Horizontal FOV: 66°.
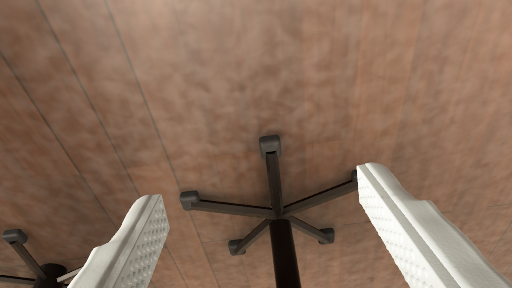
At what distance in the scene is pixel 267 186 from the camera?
1.247 metres

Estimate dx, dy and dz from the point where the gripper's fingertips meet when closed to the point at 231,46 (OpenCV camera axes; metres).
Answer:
(-0.057, -0.239, 0.716)

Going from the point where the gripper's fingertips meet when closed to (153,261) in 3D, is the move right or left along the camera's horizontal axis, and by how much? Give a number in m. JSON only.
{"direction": "left", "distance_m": 0.039}

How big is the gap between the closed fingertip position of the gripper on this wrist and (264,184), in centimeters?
107.7

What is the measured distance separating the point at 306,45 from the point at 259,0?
0.153 metres

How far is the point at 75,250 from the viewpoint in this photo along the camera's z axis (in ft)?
4.668

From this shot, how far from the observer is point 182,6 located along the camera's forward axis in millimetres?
808

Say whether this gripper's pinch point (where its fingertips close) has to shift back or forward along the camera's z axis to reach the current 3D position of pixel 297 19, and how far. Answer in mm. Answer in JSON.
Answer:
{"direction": "forward", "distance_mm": 682}

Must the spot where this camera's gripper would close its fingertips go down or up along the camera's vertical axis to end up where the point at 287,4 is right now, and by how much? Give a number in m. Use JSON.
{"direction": "up", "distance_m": 0.311}

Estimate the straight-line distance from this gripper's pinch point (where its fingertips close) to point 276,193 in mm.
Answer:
1025

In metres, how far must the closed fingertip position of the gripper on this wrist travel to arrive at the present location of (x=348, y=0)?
0.758

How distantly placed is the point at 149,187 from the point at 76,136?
0.270 metres

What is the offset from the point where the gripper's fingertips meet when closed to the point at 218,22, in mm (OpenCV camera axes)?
(-81, -279, 672)

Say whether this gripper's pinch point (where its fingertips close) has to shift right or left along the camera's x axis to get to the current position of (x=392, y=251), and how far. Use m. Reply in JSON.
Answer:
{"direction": "right", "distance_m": 0.041}

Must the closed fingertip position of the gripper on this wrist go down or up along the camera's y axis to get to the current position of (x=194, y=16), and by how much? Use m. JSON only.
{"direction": "up", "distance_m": 0.287}

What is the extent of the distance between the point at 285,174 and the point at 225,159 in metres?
0.197

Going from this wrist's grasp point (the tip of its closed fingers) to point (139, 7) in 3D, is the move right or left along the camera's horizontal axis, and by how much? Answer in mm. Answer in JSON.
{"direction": "left", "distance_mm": 238}

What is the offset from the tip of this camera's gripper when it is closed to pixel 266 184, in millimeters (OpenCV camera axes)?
(31, 104, 1073)

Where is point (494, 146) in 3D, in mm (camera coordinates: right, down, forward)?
(718, 8, 1195)

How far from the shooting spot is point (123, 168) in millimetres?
1137
